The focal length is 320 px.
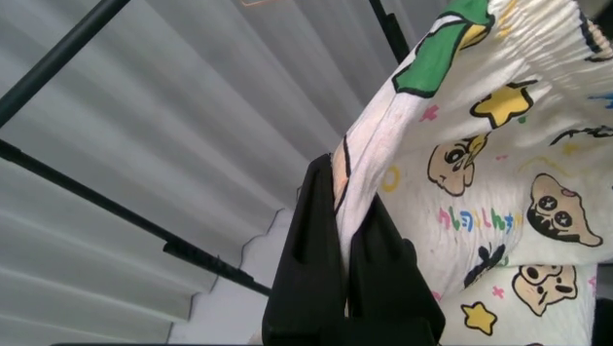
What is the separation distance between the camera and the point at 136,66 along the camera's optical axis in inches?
42.89

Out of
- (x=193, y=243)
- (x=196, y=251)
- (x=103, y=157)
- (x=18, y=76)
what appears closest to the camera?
(x=196, y=251)

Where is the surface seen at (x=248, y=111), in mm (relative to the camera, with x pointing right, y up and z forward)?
(-241, 256, 1328)

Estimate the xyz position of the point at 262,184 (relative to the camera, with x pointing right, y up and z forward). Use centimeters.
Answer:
(-21.0, -5.6, 151.9)

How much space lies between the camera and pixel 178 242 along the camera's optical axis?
2.403ft

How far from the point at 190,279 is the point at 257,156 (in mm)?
697

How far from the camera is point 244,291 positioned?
1509 millimetres

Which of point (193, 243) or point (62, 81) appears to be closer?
point (62, 81)

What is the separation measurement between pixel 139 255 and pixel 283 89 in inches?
37.43

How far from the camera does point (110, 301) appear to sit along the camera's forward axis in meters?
1.354

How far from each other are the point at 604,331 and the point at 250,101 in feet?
3.999

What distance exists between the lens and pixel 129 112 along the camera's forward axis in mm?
1139

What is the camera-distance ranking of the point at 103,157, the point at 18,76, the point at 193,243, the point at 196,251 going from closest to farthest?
the point at 196,251 < the point at 18,76 < the point at 103,157 < the point at 193,243

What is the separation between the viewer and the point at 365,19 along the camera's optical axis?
1.414 meters

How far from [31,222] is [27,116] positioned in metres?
0.381

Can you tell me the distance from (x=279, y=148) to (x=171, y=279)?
0.807m

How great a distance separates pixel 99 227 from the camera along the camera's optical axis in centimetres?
123.8

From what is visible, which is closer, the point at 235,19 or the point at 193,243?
the point at 235,19

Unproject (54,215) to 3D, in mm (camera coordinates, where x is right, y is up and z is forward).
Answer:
(-908, -155, 1137)

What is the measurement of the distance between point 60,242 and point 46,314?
31.5 cm

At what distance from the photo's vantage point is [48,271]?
3.888 ft

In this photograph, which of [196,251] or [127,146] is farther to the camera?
[127,146]

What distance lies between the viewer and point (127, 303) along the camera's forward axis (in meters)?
1.395
